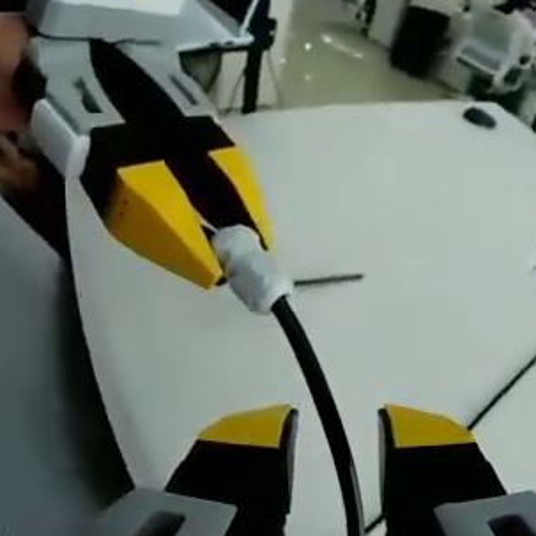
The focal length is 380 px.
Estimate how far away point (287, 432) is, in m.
0.084
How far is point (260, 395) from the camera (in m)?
0.316
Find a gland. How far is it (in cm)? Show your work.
Pixel: (245, 268)
Endpoints: (227, 284), (267, 255)
Apparent size = sqrt((267 - 227)^2 + (284 - 255)^2) = 49 px
Physical size: about 1.6 cm
Distance from the camera = focal length * physical size / apparent size = 380 * 1.6 / 49 = 12.4 cm
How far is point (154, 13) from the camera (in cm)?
15.4
